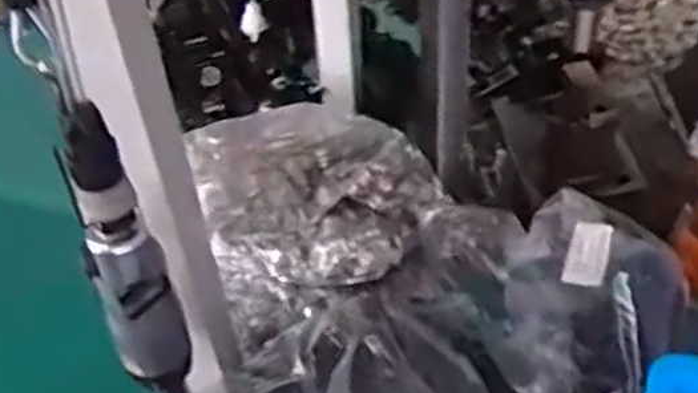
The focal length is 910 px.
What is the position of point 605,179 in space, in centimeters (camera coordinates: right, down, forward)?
(21.1, -1.4, 74.5)

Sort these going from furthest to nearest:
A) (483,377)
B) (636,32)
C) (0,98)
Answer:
(0,98) → (636,32) → (483,377)

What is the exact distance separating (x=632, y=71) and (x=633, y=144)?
3.07 inches

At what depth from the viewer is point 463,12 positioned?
0.580 m

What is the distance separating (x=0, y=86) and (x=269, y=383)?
2.562 feet

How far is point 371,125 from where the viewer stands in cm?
72.7

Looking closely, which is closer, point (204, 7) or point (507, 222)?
point (507, 222)

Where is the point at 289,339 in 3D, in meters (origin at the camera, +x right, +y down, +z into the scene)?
(-0.040, 0.095, 0.607)

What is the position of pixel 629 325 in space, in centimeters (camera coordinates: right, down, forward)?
(18.7, 8.6, 60.3)

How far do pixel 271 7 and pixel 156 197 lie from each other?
20.79 inches

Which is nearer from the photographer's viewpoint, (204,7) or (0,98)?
(204,7)

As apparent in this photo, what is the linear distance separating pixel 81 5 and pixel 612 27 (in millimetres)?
660

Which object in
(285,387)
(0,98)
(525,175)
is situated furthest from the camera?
(0,98)

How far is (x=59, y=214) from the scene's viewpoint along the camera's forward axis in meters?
0.855

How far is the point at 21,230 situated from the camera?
2.800 ft

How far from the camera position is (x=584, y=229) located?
58.3 cm

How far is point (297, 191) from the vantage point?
2.199ft

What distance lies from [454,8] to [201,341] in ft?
0.877

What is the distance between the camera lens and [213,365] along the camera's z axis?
0.606 metres

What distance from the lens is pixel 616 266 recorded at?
600 mm

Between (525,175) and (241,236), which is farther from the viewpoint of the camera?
(525,175)

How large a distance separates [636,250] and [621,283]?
0.080ft

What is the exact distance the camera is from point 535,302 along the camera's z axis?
63.0cm
